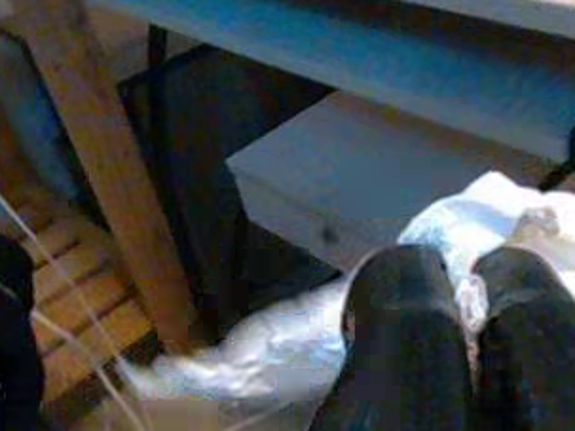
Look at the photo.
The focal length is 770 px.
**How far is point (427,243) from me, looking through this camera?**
9.8 cm

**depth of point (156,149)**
81.8 cm

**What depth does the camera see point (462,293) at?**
8.6 cm

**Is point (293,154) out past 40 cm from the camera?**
yes

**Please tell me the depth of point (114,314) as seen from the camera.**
107.2 cm

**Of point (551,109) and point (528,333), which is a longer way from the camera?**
point (551,109)

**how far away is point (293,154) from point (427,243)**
74.7 cm

